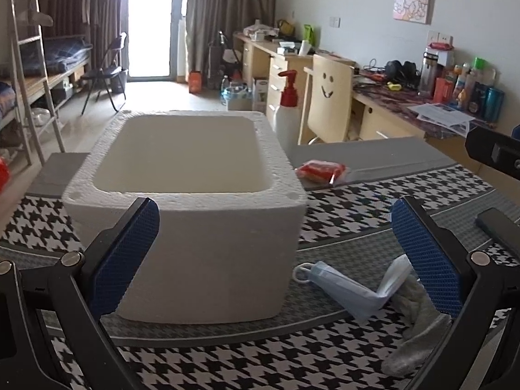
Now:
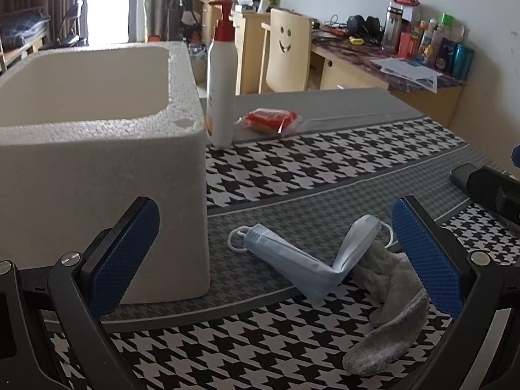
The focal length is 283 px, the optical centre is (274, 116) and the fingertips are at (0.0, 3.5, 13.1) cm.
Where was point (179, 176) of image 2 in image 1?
[286, 232]
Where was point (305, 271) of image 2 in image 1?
[357, 296]
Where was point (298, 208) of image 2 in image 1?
[348, 248]
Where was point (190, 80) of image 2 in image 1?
[283, 155]
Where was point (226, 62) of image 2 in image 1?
[290, 124]
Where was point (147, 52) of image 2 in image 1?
[234, 122]
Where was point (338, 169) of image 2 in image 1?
[381, 215]
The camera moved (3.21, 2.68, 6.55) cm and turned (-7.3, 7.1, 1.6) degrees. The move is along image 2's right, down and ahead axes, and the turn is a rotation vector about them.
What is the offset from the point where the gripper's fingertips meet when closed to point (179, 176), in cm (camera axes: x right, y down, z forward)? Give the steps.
Match in image 1: (286, 232)
Lens distortion: too large to triangulate
Depth ~ 12.6 cm
Right of the camera ~ -4.5 cm
Down from the camera ~ 2.8 cm
From the fingertips = (right, down, depth) - fingertips = (-4.5, 2.8, 12.6) - (0.0, 3.5, 13.1) = (-4.5, -0.7, -0.5) cm
Is that point where the fingertips would close? maybe
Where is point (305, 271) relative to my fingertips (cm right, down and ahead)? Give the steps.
Match in image 1: (357, 296)
Lens distortion: too large to triangulate
Depth ~ 18.9 cm
Right of the camera ~ 2.3 cm
Down from the camera ~ 11.7 cm
From the fingertips = (right, down, depth) - fingertips = (2.3, 11.7, 18.9) - (0.0, 3.5, 13.1) = (2.3, 8.2, 5.8) cm
Is that point where the fingertips would close? no
